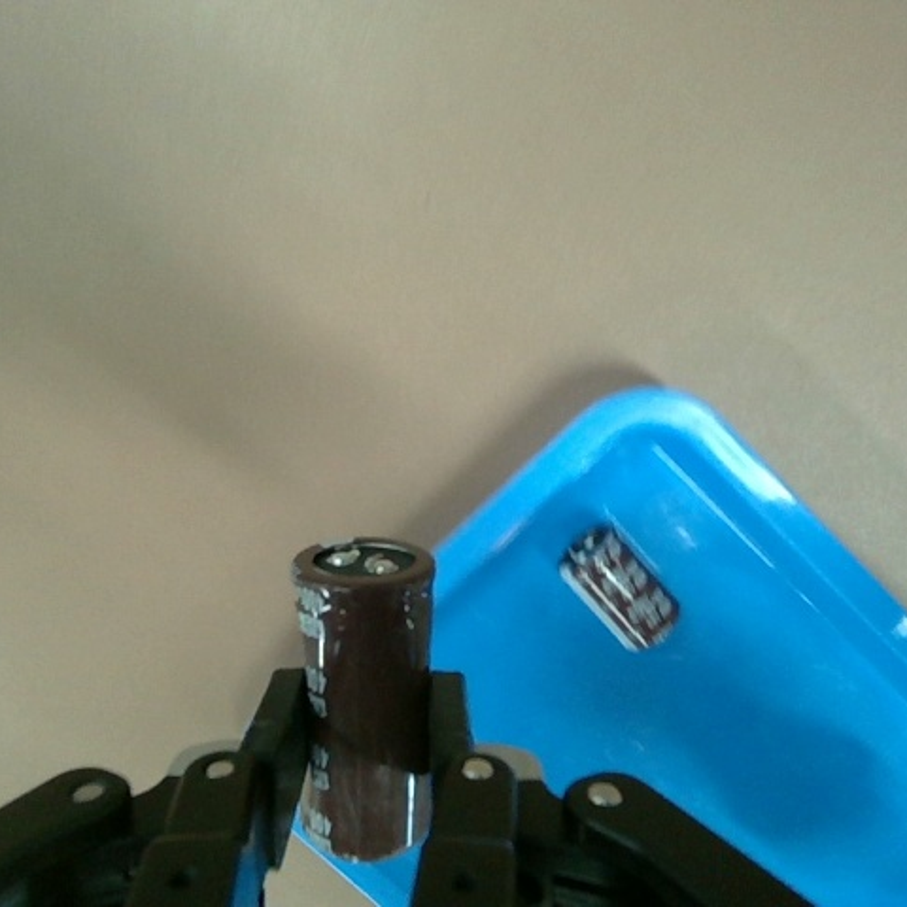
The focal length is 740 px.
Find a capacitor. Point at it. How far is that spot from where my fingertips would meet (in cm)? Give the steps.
Where the fingertips would meet: at (366, 738), depth ~ 16.4 cm
Capacitor: at (363, 709), depth ~ 14.4 cm
Ahead = object depth - fingertip depth = 14.4 - 16.4 = -2.0 cm
Right of the fingertips ~ 0.1 cm
Down from the fingertips ~ -1.3 cm
Distance = sqrt(ahead**2 + right**2 + down**2) = sqrt((-2.0)**2 + 0.1**2 + (-1.3)**2) = 2.4 cm
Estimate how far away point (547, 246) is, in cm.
29.5
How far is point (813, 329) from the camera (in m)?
0.29
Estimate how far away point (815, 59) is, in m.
0.27
